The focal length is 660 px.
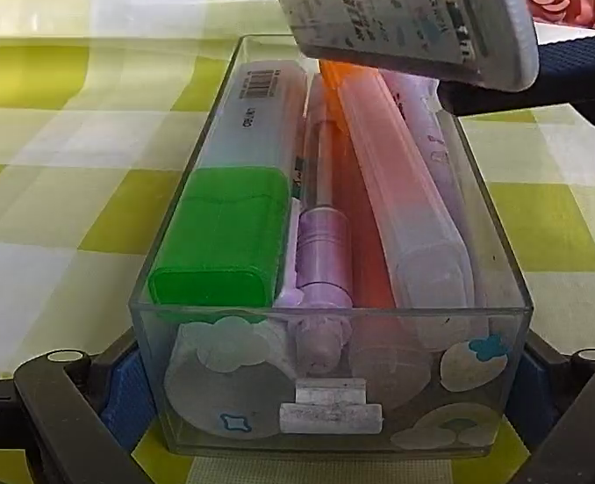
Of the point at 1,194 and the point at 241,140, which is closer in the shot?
the point at 241,140

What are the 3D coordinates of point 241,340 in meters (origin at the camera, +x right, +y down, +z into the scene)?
(-0.010, 0.017, 0.111)

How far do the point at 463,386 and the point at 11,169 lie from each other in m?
0.203

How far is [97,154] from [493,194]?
0.155 metres

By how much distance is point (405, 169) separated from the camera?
0.133 meters

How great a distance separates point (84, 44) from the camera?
30.2cm

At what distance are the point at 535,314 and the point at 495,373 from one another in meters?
0.065

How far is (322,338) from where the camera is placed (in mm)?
108

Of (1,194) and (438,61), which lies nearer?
(438,61)

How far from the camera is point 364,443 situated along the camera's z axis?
0.125 meters

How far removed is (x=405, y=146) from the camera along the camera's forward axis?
0.462 ft

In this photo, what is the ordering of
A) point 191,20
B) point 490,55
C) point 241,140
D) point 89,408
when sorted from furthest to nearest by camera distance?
point 191,20 > point 241,140 > point 490,55 > point 89,408

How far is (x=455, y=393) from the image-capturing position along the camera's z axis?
116 mm

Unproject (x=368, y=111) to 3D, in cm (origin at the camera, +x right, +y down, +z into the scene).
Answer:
(1.7, -3.1, 15.5)

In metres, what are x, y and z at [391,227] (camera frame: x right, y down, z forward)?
(0.017, -0.003, 0.119)

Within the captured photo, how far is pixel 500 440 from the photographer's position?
13.1cm

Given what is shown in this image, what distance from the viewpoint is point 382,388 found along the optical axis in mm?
115

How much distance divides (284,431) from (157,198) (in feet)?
0.408

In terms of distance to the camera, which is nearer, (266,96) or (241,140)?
(241,140)

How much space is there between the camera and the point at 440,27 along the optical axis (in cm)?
11.1

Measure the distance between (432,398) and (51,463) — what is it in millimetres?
69

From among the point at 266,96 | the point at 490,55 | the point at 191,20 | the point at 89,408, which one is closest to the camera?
the point at 89,408
